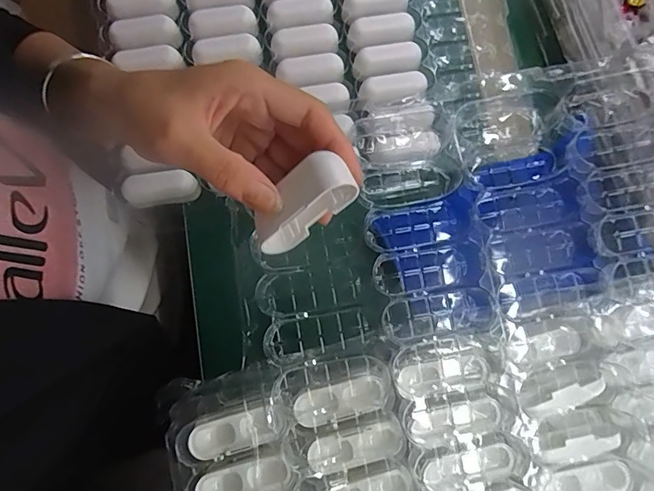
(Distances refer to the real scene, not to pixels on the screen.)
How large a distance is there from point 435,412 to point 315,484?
9.5cm

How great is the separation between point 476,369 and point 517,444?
2.27 inches

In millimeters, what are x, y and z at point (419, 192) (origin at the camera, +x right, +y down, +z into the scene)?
(67, -39, 328)

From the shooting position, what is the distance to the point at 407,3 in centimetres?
43.3

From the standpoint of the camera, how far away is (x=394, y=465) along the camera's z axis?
0.310 m

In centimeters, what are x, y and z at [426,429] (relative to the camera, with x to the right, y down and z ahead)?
(6.9, 12.7, 31.2)

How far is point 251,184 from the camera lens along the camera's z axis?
9.04 inches

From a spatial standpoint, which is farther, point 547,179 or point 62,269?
point 547,179

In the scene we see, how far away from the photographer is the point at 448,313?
0.316m

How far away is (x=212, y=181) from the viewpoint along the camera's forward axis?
8.95 inches

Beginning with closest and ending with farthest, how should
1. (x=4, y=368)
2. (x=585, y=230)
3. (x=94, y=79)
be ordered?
(x=4, y=368) → (x=94, y=79) → (x=585, y=230)

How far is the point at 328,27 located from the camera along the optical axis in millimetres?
427

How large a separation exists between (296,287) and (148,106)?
14.6 centimetres

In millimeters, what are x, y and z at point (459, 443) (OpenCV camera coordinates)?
(92, 137, 314)

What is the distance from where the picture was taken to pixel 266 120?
0.822ft

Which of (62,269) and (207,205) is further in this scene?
(207,205)

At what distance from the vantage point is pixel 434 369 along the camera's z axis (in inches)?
12.51

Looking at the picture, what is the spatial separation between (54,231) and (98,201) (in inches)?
4.26

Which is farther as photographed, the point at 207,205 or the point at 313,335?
the point at 207,205

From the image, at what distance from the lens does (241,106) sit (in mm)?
241

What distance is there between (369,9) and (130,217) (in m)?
0.297

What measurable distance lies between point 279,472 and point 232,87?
0.813 feet

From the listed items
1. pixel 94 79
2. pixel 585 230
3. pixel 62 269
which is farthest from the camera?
pixel 585 230
